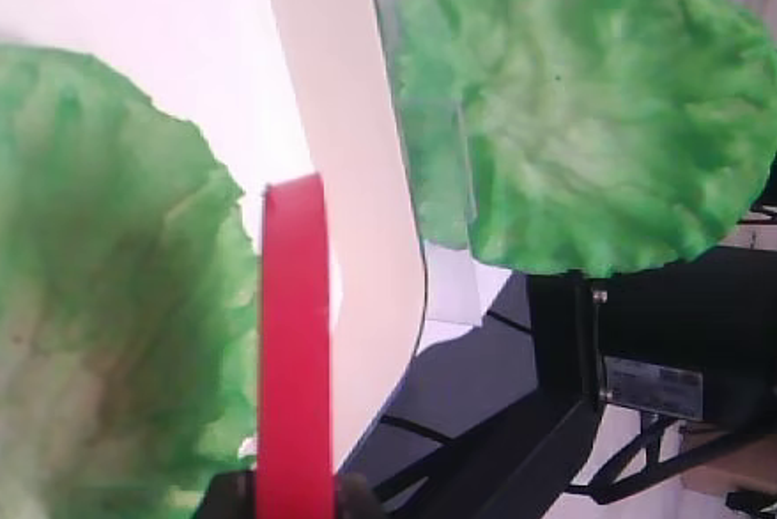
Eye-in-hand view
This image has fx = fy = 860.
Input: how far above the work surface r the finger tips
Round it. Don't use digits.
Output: Seven centimetres
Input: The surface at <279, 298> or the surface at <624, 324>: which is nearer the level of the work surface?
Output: The surface at <624, 324>
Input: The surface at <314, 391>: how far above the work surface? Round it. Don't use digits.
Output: Nine centimetres
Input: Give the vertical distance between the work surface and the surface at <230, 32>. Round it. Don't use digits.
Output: Zero centimetres
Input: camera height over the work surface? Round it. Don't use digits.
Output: Fourteen centimetres
